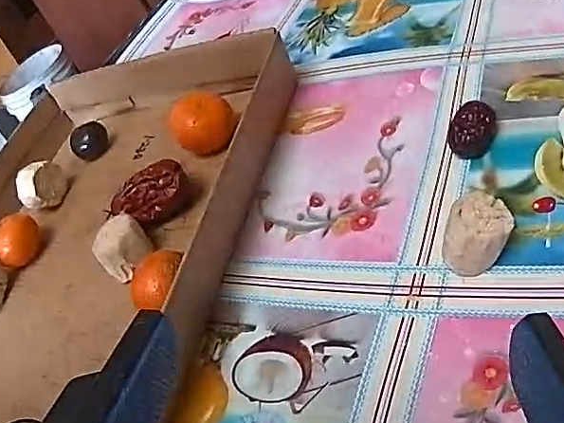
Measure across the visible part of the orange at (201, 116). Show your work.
Physical span ≈ 3.5 cm
Endpoints: (201, 91), (201, 156)
Span in pixels = 156 − 91 = 65 px
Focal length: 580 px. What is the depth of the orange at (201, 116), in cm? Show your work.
Distance = focal length × physical span ÷ span in pixels = 580 × 3.5 ÷ 65 = 31.2 cm
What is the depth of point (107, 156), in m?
0.361
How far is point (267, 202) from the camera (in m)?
0.284
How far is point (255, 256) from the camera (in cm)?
26.0
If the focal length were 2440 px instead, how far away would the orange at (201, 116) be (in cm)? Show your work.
Distance = focal length × physical span ÷ span in pixels = 2440 × 3.5 ÷ 65 = 131.4 cm
